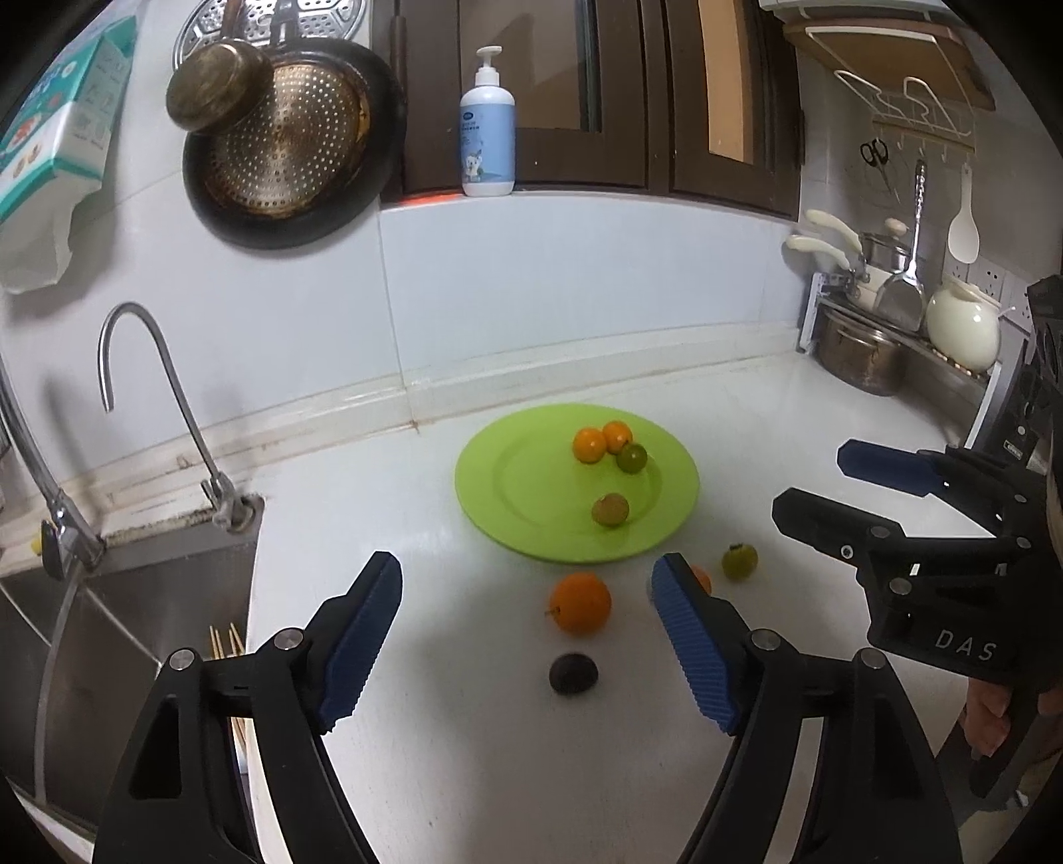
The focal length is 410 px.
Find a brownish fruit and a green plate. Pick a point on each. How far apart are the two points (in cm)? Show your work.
Brownish fruit: pixel (610, 510), depth ≈ 30.8 cm
Green plate: pixel (525, 526), depth ≈ 31.4 cm
Gap across the image ≈ 6.6 cm
Depth gap = 31.4 - 30.8 = 0.6 cm
Straight-line distance = sqrt(gap across the image^2 + depth gap^2) = sqrt(6.6^2 + 0.6^2) = 6.6 cm
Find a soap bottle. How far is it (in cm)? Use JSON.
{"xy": [489, 140], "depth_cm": 33.2}
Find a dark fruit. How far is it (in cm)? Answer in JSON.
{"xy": [573, 673], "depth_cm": 20.4}
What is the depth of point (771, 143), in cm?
48.1
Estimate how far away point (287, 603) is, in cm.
26.2
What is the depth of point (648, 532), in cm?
29.8
